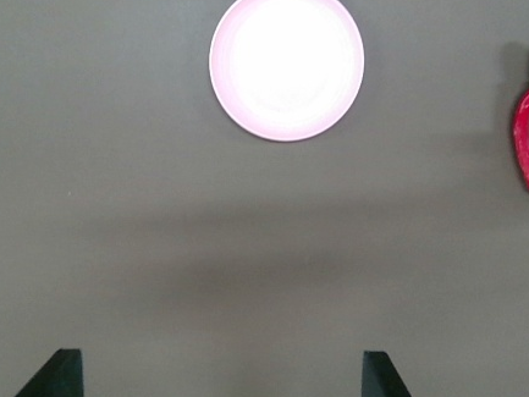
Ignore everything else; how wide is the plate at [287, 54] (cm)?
19.9cm.
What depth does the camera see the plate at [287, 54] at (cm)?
61.5cm.
